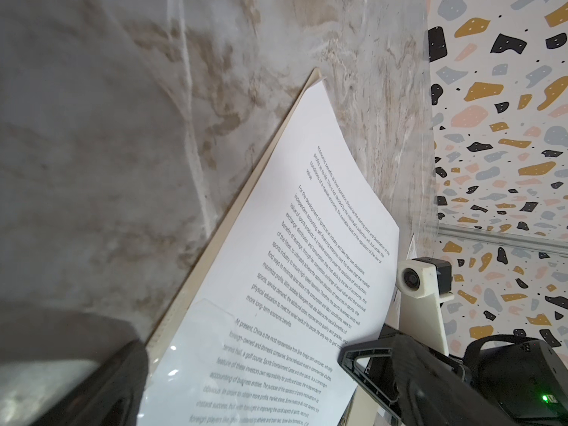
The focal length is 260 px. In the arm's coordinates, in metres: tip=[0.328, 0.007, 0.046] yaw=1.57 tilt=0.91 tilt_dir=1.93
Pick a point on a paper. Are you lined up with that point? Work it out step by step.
Paper: pixel (297, 290)
Where the gripper would land if lowered straight down: (202, 318)
Error right in the picture ≈ 0.078 m
Error up in the picture ≈ -0.017 m, after correcting for the viewing angle (in raw pixels, the point is above the landing spot)
Picture right, in the arm's axes = (cos(yaw), sin(yaw)) = (cos(1.57), sin(1.57)) = (0.001, 1.000)
Picture up, in the arm's axes = (-sin(yaw), cos(yaw)) = (-1.000, 0.001)
Move = error right × picture right + error up × picture up = 0.078 × (0.001, 1.000) + (-0.017) × (-1.000, 0.001) = (0.017, 0.078) m
Goal = tip + move = (0.328, 0.007) + (0.017, 0.078) = (0.345, 0.085) m
Distance to move = √(0.017² + 0.078²) = 0.080 m
Lined up (within 0.02 m)? 0.080 ≥ 0.02, so no
